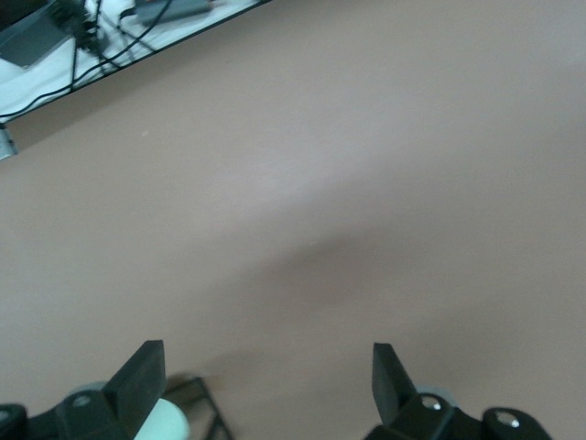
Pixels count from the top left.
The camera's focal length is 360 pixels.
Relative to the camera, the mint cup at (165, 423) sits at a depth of 401 mm.
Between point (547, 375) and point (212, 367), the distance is 487 mm.
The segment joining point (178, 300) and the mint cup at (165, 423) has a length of 162 mm.
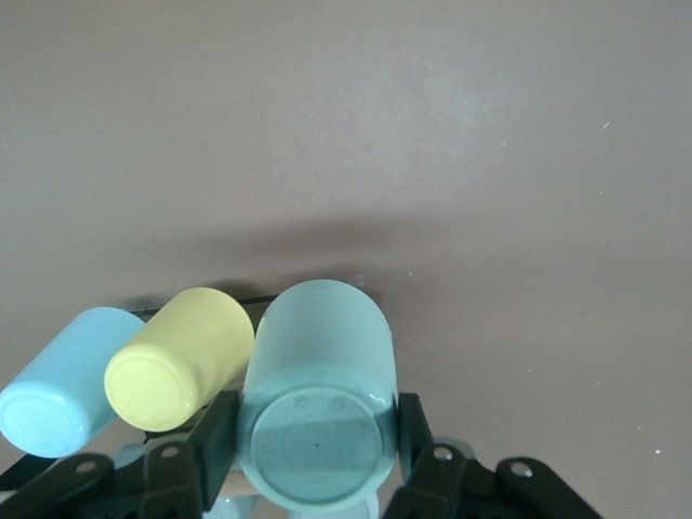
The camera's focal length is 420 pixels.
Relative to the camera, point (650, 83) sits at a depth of 344 mm.
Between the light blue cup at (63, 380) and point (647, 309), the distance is 470 mm.
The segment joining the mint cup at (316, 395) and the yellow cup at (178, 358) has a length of 136 mm.
